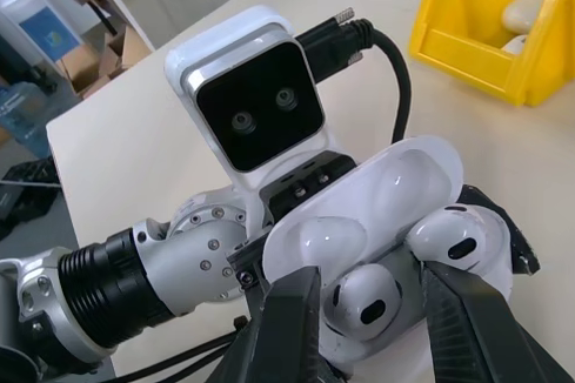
The physical width of the earbud at (363, 301) comes out to 19 mm.
The picture puts the earbud at (363, 301) at a depth of 107 mm.
